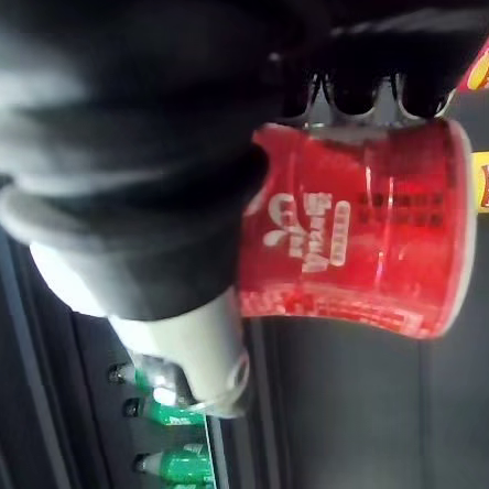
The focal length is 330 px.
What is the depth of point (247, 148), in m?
0.062
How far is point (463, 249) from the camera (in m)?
0.086
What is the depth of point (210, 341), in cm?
7.4
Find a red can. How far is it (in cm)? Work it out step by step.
Pixel: (359, 224)
Opposite edges: (350, 321), (369, 129)
Apparent size = √((369 - 350)² + (321 - 129)²) = 193 px
Actual size ≈ 5.4 cm
Depth = focal length × actual size / apparent size = 330 × 5.4 / 193 = 9.2 cm
